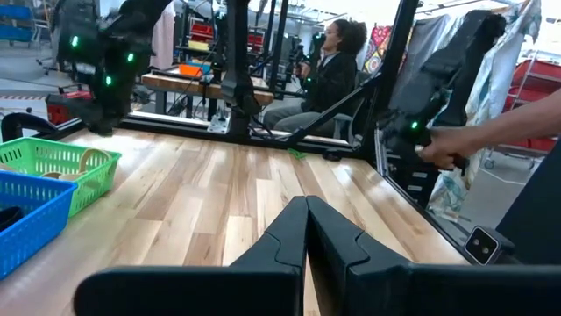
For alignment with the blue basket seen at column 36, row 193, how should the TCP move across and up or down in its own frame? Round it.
Left 30 cm, down 9 cm

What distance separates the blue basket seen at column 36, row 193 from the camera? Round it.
~33 cm

